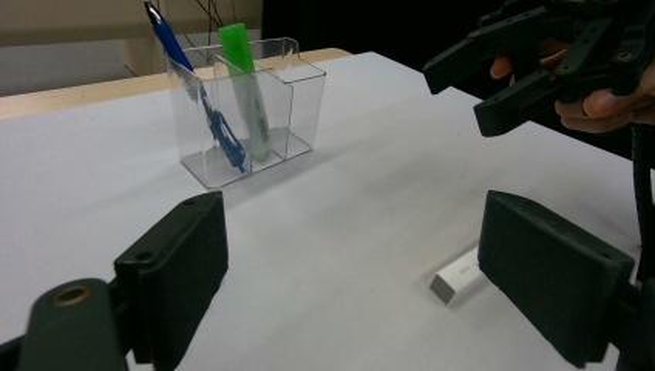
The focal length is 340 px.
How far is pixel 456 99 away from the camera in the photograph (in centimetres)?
55.4

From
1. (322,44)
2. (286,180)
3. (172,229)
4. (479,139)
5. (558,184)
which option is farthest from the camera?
(322,44)

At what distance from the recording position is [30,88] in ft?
5.306

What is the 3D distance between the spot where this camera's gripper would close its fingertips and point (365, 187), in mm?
219

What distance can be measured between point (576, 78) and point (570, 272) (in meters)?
0.153

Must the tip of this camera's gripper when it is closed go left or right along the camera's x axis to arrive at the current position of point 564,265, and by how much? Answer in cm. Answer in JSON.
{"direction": "right", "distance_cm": 4.0}

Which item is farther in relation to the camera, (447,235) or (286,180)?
(286,180)

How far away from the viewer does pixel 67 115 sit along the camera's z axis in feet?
1.133

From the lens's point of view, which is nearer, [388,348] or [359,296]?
[388,348]

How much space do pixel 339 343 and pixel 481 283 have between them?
0.412ft

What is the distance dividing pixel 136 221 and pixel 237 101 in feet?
0.389

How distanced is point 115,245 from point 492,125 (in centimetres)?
25.6

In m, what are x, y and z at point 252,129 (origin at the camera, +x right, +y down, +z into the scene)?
(-0.063, -0.048, 0.283)

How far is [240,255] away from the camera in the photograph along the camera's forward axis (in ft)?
0.798

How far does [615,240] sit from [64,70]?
7.762 ft

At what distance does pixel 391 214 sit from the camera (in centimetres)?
30.7

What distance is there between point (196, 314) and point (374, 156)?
31.7 cm

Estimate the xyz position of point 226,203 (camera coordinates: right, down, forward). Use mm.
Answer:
(-85, 15, 284)

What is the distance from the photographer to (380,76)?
1.922 feet

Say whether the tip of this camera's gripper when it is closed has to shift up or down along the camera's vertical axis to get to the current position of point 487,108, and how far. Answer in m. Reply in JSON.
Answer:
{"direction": "up", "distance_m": 0.050}

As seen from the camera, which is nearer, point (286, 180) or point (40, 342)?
point (40, 342)

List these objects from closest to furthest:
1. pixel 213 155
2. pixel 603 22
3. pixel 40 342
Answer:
1. pixel 40 342
2. pixel 603 22
3. pixel 213 155

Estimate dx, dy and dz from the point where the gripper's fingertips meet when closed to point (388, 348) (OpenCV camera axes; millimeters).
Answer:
(28, 93, 94)

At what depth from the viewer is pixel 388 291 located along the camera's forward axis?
0.240 metres

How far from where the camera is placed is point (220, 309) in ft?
0.686

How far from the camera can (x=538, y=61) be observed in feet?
0.783

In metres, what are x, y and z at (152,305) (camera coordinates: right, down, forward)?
(-0.033, 0.022, 0.062)
